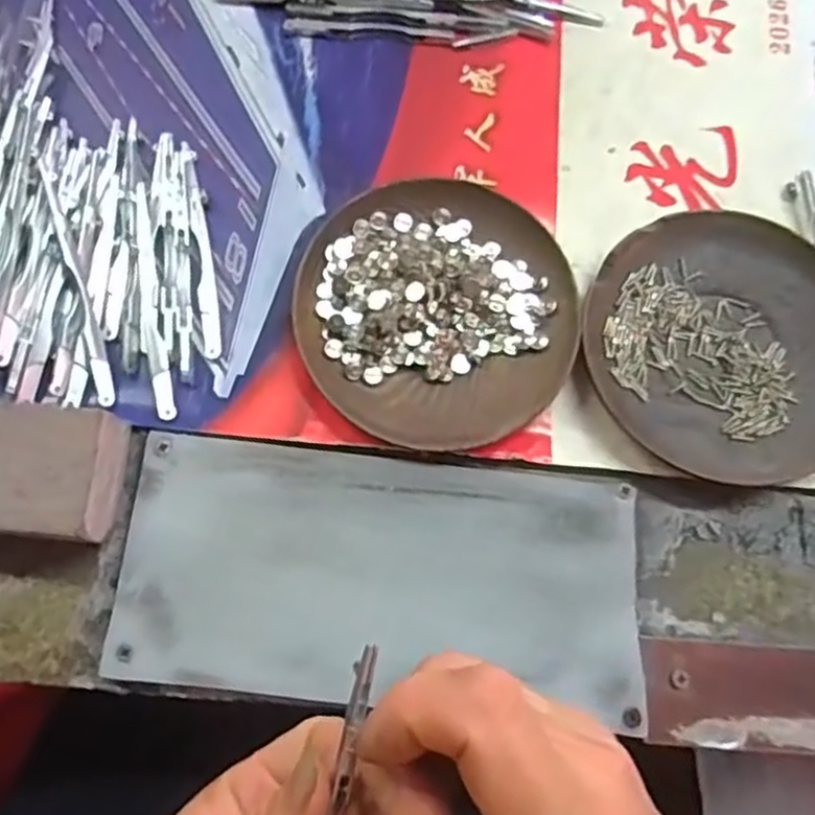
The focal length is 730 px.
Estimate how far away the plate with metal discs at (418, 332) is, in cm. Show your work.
Edges: (291, 314), (579, 314)
Actual size ≈ 12.1 cm
Apparent size = 579 − 291 = 288 px
Depth = focal length × actual size ÷ apparent size = 730 × 12.1 ÷ 288 = 30.7 cm
